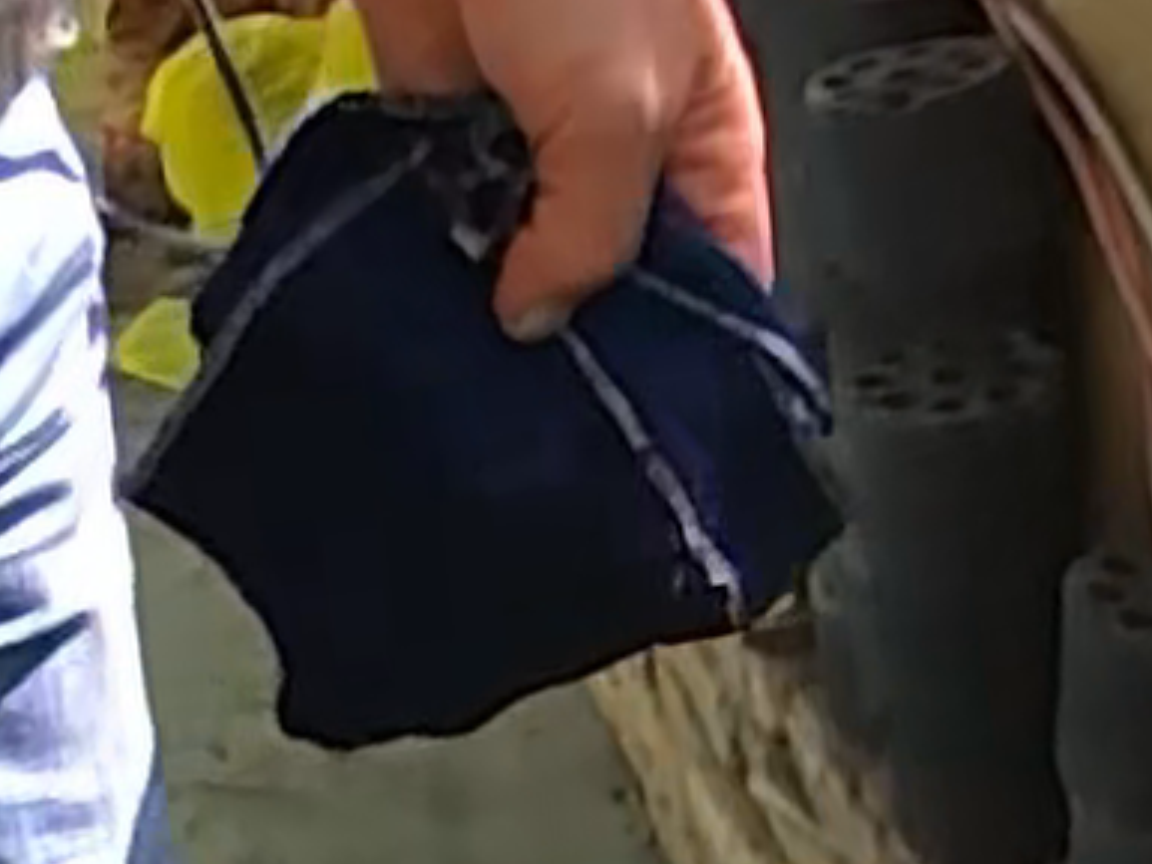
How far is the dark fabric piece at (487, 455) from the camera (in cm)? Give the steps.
Edge pixels: (125, 488), (831, 488)
True span ≈ 14.5 cm
Span in pixels = 831 - 125 = 706 px
Focal length ≈ 2270 px
Distance = focal length · true span / span in pixels = 2270 · 14.5 / 706 = 46.6 cm
